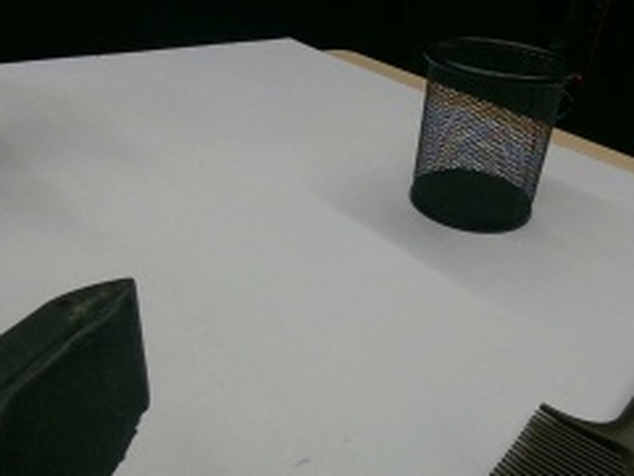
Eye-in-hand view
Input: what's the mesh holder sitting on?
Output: on the white tabletop
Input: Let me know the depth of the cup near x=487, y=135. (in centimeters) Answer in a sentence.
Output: The depth is 32.1 centimeters.
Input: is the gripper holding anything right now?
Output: no, it doesn't look like the gripper is holding anything.
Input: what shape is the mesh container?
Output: it's round like a cylinder, a bit wider at the top.
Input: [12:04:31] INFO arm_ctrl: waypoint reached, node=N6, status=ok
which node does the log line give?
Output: N6
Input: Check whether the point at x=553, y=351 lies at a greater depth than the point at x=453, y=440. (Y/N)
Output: Y
